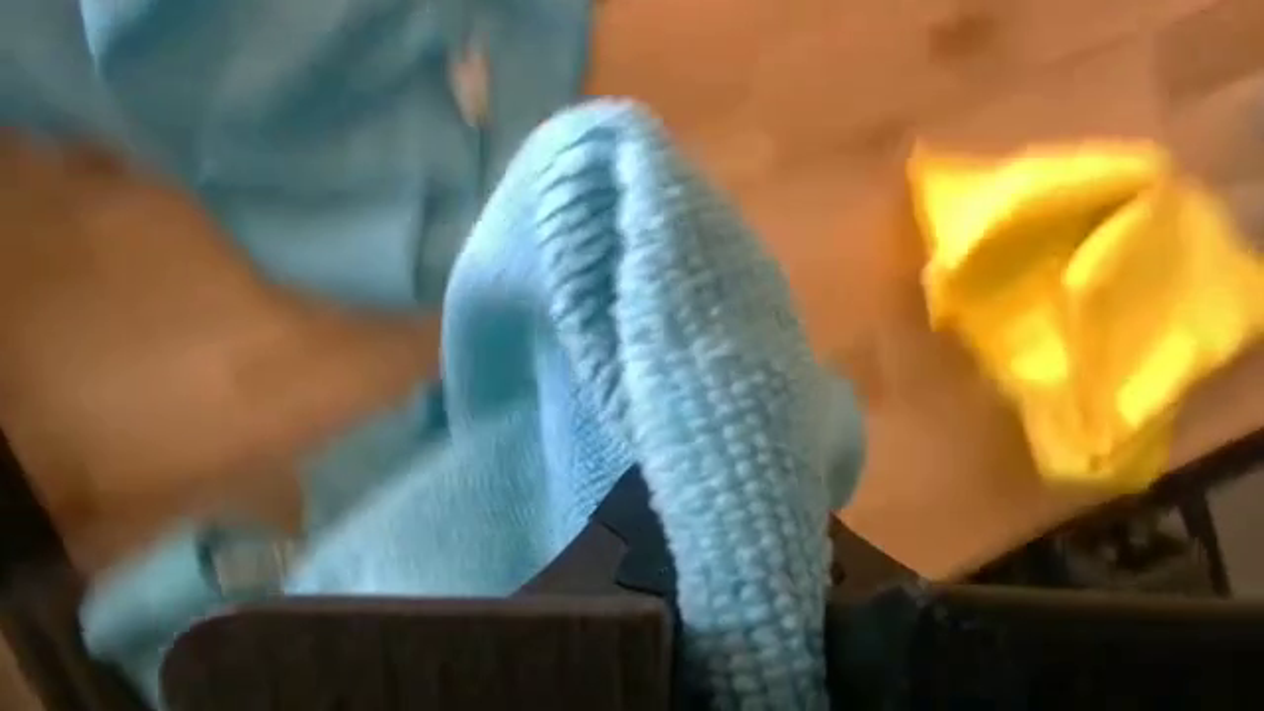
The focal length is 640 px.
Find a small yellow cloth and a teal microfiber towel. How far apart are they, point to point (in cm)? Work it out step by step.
Small yellow cloth: at (1095, 273), depth ≈ 28.2 cm
Teal microfiber towel: at (717, 403), depth ≈ 7.6 cm
Offset across the image ≈ 19.9 cm
Depth offset = 28.2 - 7.6 = 20.6 cm
Distance = √(offset across the image² + depth offset²) = √(19.9² + 20.6²) = 28.6 cm
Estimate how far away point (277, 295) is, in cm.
26.2
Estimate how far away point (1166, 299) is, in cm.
29.6
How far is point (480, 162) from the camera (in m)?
0.260
